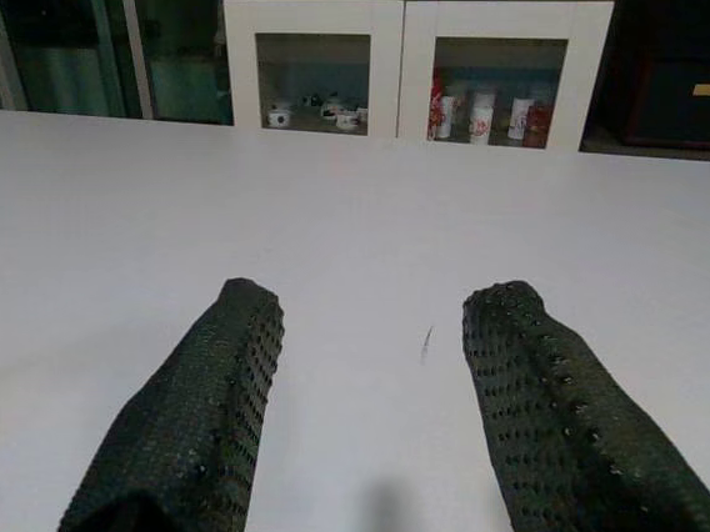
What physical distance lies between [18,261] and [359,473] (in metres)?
0.262

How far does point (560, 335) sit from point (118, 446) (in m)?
0.063

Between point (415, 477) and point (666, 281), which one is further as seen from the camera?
point (666, 281)

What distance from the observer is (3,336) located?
241 mm

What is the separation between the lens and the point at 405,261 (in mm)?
315

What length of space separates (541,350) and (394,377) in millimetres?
148

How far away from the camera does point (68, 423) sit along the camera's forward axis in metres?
0.192

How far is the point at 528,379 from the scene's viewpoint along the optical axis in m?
0.075

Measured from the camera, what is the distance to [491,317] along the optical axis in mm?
91

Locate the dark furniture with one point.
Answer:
(708, 90)

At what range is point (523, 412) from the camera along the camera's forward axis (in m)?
0.077

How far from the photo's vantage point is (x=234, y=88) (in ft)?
3.027

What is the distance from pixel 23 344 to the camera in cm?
23.6

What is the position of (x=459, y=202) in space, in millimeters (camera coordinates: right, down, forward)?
(83, -50, 405)

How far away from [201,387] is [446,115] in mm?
928

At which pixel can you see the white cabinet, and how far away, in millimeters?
(418, 60), 858 millimeters

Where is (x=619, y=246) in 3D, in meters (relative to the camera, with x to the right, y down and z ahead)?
(0.175, -0.013, 0.339)

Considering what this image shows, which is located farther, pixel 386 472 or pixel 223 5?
pixel 223 5

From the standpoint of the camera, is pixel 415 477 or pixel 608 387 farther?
pixel 415 477
